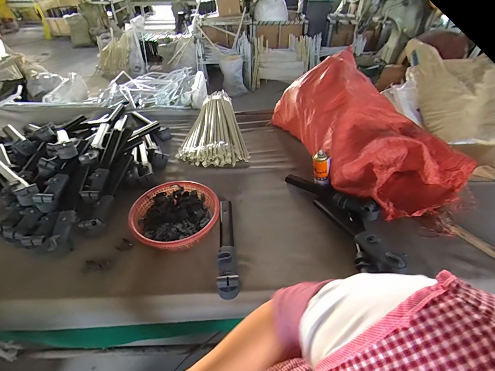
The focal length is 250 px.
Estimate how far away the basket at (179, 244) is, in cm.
91.1
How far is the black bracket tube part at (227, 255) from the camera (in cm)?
85.3
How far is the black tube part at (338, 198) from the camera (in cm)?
100.8
